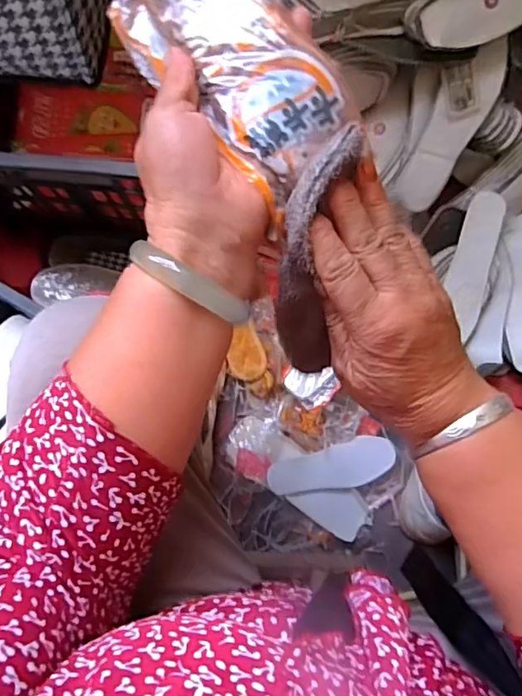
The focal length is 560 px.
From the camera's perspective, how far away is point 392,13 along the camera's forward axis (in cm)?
73.2

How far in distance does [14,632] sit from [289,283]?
0.228 meters

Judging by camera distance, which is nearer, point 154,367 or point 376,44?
point 154,367

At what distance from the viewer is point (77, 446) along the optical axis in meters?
0.278

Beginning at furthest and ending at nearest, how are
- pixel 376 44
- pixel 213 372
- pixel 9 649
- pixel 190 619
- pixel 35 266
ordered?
pixel 35 266
pixel 376 44
pixel 213 372
pixel 190 619
pixel 9 649

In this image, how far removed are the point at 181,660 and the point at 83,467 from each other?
0.104m

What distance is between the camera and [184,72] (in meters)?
0.310

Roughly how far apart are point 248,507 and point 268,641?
531 mm

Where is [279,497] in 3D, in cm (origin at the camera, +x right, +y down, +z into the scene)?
(2.2, 21.1, 77.0)

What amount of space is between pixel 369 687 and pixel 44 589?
16.1 centimetres

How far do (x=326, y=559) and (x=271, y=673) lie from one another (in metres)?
0.557

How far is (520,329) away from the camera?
0.807 m

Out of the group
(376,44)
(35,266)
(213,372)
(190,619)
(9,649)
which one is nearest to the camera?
(9,649)

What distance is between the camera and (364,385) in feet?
1.036

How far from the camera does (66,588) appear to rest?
0.872 ft

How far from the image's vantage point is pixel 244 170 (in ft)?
0.984

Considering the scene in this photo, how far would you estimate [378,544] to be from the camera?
781 mm

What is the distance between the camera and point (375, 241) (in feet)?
1.014

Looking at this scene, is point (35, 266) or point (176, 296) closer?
point (176, 296)

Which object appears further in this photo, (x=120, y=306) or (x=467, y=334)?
(x=467, y=334)

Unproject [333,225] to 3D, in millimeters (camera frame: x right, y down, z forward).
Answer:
(37, -64, 310)

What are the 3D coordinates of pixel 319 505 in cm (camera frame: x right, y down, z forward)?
(7.7, 22.3, 77.6)

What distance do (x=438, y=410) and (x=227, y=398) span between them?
0.508 meters
